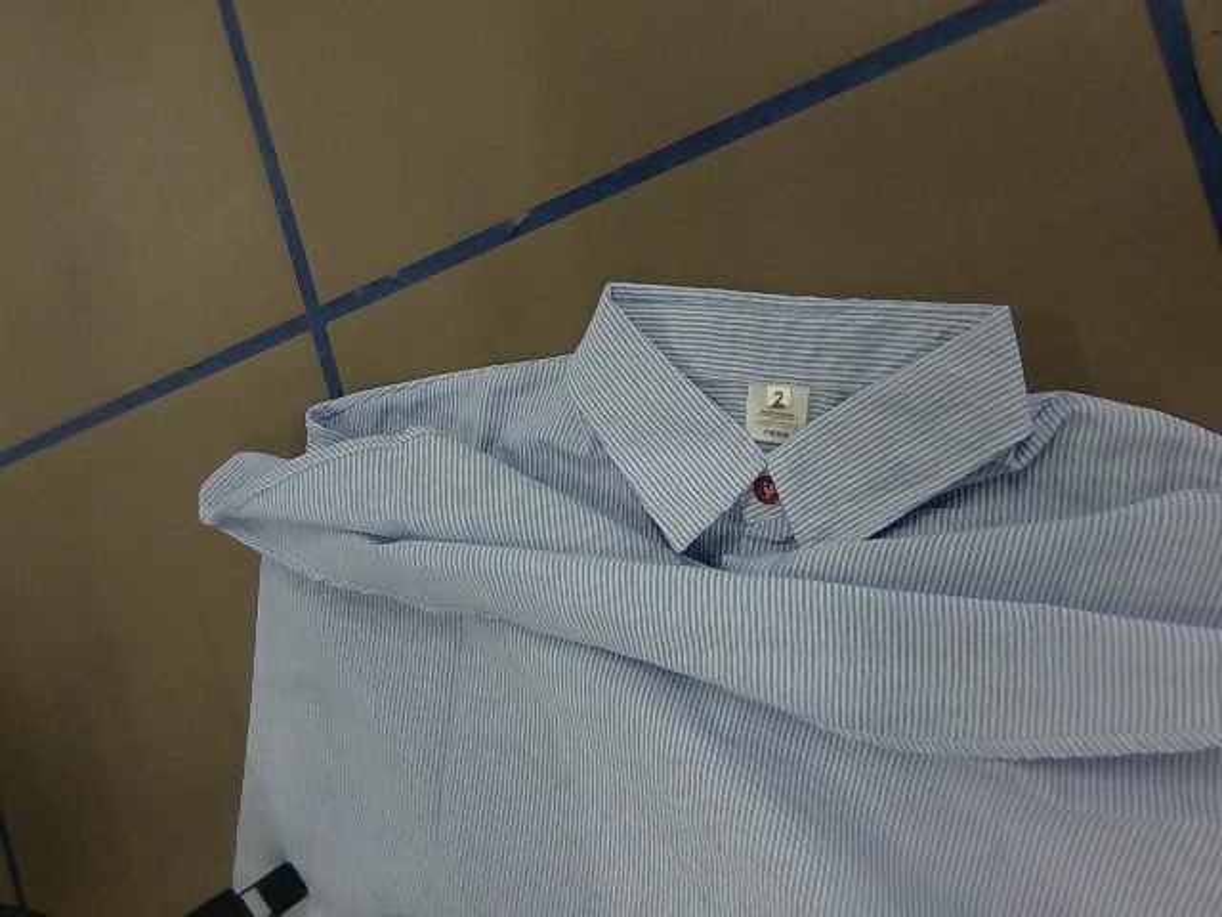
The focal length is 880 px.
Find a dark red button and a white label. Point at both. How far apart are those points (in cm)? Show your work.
Dark red button: pixel (766, 491), depth ≈ 35.3 cm
White label: pixel (774, 405), depth ≈ 35.4 cm
Gap in the image plane ≈ 3.5 cm
Depth gap = 35.4 - 35.3 = 0.1 cm
Total distance = √(gap in the image plane² + depth gap²) = √(3.5² + 0.1²) = 3.5 cm
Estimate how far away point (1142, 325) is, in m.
0.312
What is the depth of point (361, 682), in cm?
45.5
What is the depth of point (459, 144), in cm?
41.6
